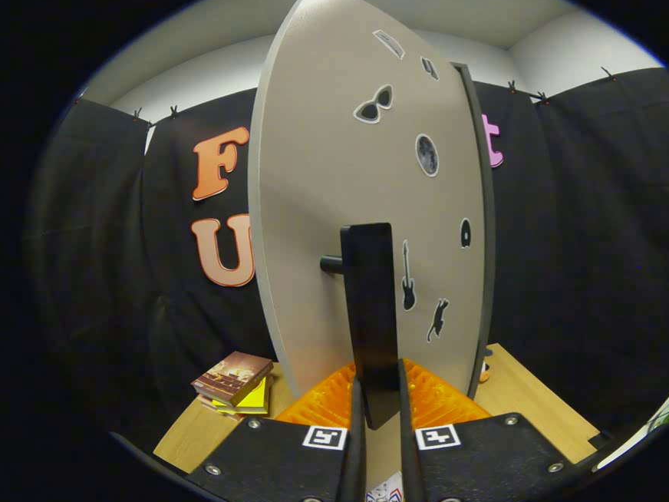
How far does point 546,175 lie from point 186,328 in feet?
5.618

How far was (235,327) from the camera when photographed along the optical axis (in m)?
0.959

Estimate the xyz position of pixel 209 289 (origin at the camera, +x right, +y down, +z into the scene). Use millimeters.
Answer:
(-540, 179, 971)

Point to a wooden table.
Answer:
(532, 401)

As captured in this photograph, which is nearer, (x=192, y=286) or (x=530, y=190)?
(x=530, y=190)

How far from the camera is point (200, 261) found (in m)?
0.962

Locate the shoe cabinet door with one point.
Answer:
(317, 202)

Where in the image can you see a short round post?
[331,264]

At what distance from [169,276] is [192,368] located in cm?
51.3

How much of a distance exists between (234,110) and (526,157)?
3.883ft

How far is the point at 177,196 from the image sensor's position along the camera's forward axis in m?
0.960

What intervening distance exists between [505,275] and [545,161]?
1.810ft

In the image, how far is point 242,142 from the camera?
83.8cm

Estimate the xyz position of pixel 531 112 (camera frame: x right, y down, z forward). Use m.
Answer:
(0.741, -0.669, 0.622)

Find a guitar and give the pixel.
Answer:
(407, 280)

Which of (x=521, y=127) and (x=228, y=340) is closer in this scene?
(x=521, y=127)

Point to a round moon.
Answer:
(427, 154)

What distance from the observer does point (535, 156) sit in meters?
0.661

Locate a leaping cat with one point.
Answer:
[436, 318]

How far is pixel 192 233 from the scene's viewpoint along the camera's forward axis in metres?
0.955

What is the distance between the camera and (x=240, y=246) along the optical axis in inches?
34.96

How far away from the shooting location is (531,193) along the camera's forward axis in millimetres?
691
